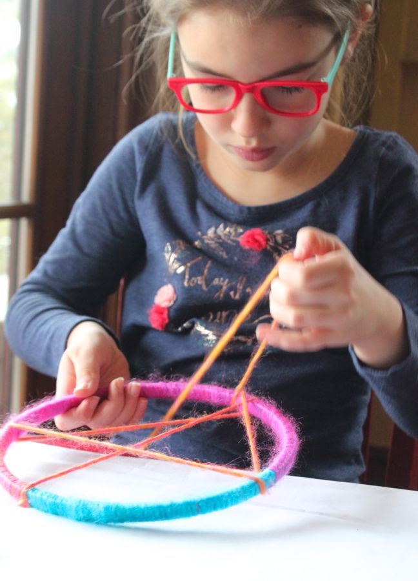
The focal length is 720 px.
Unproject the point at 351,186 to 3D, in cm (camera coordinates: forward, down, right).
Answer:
(90, -13, 18)

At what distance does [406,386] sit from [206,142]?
455mm

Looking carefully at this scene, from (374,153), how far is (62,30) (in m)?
0.69

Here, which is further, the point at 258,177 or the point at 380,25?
the point at 380,25

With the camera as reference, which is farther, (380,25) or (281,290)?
(380,25)

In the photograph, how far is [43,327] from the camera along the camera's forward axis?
0.92 meters

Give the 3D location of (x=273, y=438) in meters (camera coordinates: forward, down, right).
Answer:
(0.78, 0.16, 0.07)

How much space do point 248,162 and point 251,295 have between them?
0.54 ft

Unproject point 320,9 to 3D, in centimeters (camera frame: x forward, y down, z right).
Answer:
(75, -29, 12)

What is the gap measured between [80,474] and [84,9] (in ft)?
3.28

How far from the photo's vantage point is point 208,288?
0.90 meters

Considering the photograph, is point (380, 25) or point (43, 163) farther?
point (380, 25)

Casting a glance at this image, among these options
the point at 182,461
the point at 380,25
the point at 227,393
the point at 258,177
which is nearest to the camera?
the point at 182,461

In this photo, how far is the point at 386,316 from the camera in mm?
677

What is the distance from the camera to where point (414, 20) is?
1613mm

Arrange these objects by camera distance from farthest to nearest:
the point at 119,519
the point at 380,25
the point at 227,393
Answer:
the point at 380,25
the point at 227,393
the point at 119,519

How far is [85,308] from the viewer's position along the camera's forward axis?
1.06 meters

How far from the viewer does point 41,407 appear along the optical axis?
67cm

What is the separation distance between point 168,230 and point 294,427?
0.38 meters

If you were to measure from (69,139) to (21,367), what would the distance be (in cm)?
45

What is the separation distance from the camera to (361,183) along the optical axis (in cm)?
90

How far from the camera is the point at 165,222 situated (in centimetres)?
95

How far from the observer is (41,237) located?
138 centimetres
